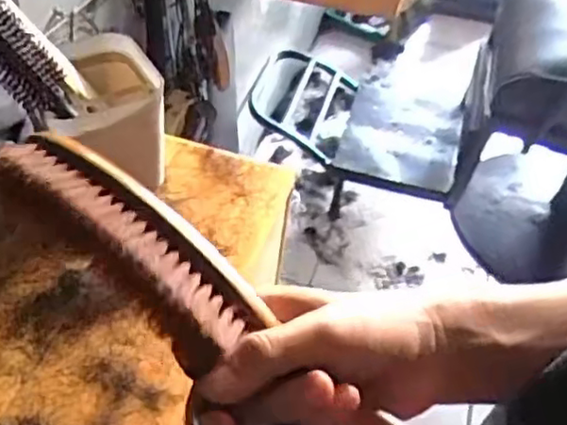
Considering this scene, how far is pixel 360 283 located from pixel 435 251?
0.688 feet

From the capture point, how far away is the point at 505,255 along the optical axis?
1.67m

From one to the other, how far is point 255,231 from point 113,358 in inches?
5.78

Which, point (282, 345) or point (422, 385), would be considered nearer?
point (282, 345)

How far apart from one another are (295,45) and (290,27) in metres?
0.07

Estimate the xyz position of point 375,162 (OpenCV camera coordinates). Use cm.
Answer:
(21.2, -12.0, 158.8)

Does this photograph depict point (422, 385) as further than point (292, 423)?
Yes

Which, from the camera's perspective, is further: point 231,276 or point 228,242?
point 228,242

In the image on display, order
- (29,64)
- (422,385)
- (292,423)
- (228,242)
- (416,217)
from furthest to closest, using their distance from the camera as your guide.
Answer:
(416,217)
(228,242)
(29,64)
(422,385)
(292,423)

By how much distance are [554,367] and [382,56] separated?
197.8cm

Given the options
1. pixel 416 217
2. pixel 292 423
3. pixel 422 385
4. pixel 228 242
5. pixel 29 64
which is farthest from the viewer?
pixel 416 217

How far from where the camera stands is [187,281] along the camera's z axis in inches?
11.13

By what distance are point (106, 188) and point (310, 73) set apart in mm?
1645

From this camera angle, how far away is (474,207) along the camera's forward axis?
1.71 m

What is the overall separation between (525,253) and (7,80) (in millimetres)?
1498

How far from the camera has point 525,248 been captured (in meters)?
1.68

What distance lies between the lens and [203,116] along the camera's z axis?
108.1 cm

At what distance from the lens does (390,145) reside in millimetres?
1649

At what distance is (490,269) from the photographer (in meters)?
1.65

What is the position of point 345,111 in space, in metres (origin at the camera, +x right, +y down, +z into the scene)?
(0.178, -0.301, 1.959)

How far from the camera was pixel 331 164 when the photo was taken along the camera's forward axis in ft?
5.26

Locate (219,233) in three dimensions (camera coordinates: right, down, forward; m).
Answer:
(-0.049, 0.016, 0.489)

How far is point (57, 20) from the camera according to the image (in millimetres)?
722
